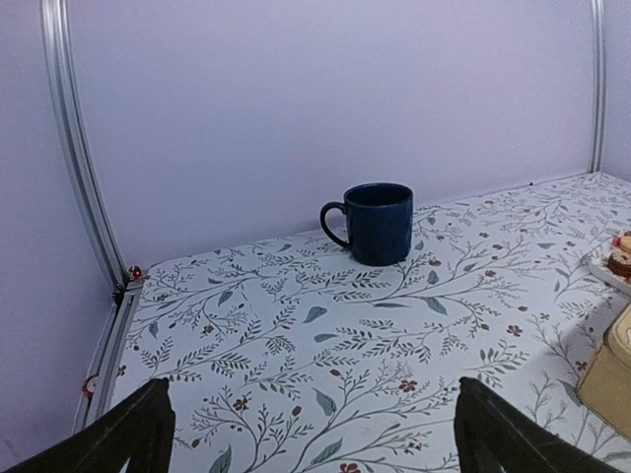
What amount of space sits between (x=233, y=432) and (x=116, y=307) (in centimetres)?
34.1

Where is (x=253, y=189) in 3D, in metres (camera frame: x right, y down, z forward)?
(-0.091, -0.066, 0.516)

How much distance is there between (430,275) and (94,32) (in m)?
0.57

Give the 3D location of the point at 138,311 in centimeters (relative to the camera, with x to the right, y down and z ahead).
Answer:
(-22.1, 10.2, 38.0)

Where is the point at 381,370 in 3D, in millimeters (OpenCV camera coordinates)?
(59, 119, 270)

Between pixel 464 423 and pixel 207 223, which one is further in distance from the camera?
pixel 207 223

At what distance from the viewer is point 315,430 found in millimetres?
223

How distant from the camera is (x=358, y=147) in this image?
0.54 meters

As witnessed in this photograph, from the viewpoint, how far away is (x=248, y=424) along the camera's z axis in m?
0.23

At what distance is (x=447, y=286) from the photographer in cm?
36.5

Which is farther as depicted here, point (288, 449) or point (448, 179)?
point (448, 179)

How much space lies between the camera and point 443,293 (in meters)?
0.35

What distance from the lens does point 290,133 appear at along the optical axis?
1.637 ft

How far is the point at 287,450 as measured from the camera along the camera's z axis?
20.8cm

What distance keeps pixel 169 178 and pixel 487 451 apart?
0.50 meters

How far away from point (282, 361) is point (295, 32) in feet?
1.45

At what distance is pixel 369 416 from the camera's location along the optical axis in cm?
22.8

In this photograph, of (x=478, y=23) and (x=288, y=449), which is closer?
(x=288, y=449)

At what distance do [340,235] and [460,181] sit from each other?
0.29 m

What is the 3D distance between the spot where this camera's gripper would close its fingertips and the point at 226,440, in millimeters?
176

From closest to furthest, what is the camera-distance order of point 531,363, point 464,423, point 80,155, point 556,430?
point 464,423 < point 556,430 < point 531,363 < point 80,155

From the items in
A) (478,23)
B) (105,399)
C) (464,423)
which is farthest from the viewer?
(478,23)

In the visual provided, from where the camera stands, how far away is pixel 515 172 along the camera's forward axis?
65.1 cm

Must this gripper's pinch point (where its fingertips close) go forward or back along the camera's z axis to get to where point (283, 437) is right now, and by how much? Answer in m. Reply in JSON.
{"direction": "forward", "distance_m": 0.125}

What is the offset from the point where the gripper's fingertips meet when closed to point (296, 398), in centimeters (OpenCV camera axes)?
(-1.4, 8.5, 15.9)

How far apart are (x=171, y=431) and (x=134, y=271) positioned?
1.555 ft

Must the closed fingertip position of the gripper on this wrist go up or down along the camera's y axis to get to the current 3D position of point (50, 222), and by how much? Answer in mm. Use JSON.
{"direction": "up", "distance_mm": 64}
